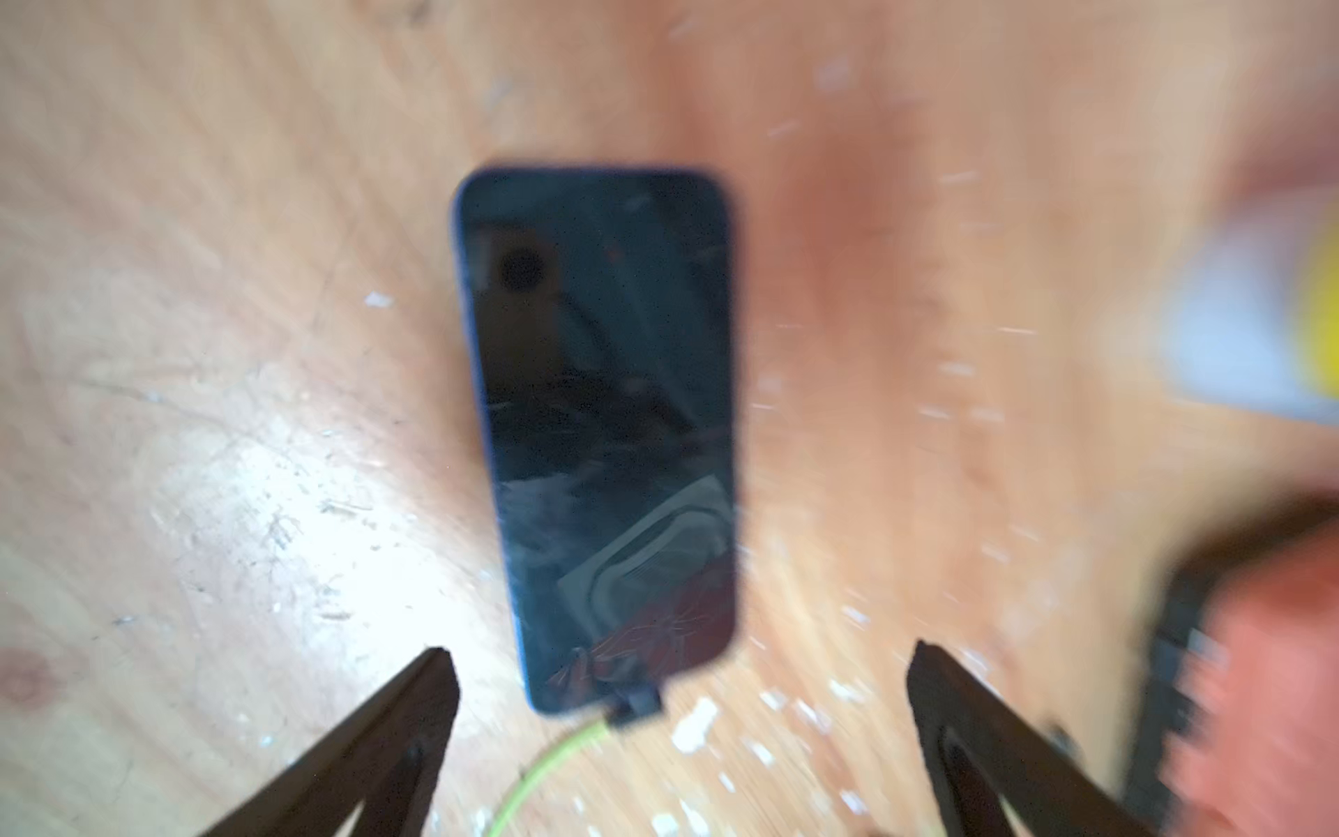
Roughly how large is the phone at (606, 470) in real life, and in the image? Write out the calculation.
Real span ~ 15.6 cm
Edge pixels: (589, 168), (619, 699)
Apparent span = sqrt((619 - 589)**2 + (699 - 168)**2) = 532 px
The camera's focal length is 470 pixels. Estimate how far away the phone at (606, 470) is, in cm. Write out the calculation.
Depth = focal length * real span / apparent span = 470 * 15.6 / 532 = 13.8 cm
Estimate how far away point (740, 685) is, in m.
0.178
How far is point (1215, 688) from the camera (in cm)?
23.2
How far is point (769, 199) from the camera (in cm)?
14.1
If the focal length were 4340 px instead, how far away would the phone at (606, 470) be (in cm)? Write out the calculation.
Depth = focal length * real span / apparent span = 4340 * 15.6 / 532 = 127.3 cm
